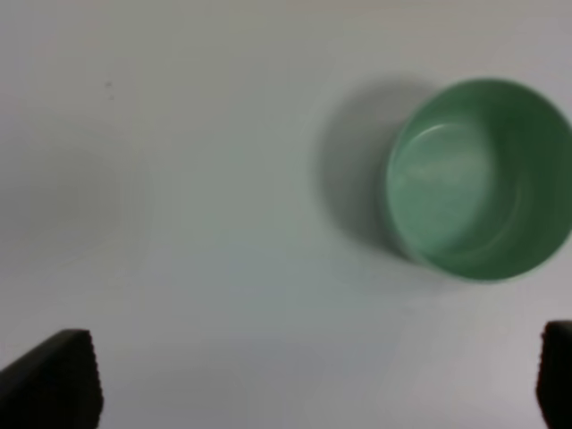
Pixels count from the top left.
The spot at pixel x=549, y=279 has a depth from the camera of 389 millimetres.
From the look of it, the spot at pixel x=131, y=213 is 358 millimetres from the camera.
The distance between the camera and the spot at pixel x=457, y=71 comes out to 394 millimetres.
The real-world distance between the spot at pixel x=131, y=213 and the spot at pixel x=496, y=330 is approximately 261 millimetres.
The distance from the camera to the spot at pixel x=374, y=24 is 393 millimetres.
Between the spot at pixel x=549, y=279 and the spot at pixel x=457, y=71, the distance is 162 millimetres.
